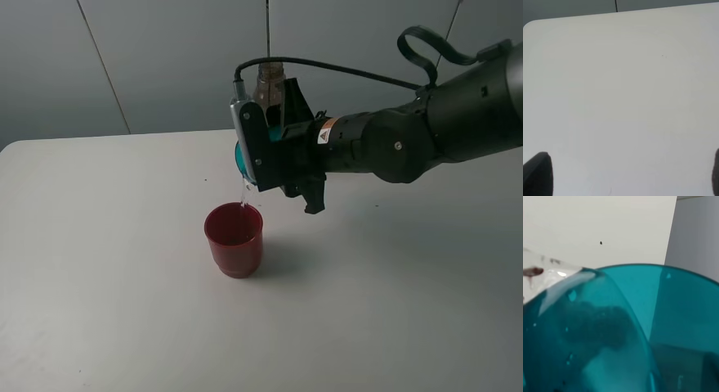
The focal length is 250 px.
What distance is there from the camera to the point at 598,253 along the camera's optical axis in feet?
0.932

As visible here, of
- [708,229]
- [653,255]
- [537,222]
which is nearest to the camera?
[537,222]

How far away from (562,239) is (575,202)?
4.0cm

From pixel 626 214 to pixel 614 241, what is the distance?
0.040 m

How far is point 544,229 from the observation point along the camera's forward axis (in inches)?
8.98

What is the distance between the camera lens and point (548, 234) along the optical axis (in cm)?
23.2

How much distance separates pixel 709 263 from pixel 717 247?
0.036 meters

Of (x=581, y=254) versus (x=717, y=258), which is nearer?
(x=581, y=254)

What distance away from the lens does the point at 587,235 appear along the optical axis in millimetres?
269

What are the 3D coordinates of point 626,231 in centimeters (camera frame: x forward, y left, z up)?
(31.8, -0.7, 7.9)

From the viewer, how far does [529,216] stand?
21.6cm

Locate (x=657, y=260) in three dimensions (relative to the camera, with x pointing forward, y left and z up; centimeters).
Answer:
(38.3, -5.7, 5.2)

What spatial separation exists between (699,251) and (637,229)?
0.787ft

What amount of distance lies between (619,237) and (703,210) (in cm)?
31.0

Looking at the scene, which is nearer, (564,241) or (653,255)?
(564,241)

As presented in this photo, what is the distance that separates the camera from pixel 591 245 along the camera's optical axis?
0.274 metres

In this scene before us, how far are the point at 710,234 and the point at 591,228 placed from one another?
0.334 m

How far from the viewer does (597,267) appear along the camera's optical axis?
28.7cm

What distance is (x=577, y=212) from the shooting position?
0.255 meters

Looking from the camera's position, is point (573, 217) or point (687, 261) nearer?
point (573, 217)

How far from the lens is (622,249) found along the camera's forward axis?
315 mm

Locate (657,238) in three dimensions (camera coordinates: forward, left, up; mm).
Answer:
(376, -55, 83)

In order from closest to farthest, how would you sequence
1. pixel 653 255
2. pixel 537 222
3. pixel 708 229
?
pixel 537 222 < pixel 653 255 < pixel 708 229
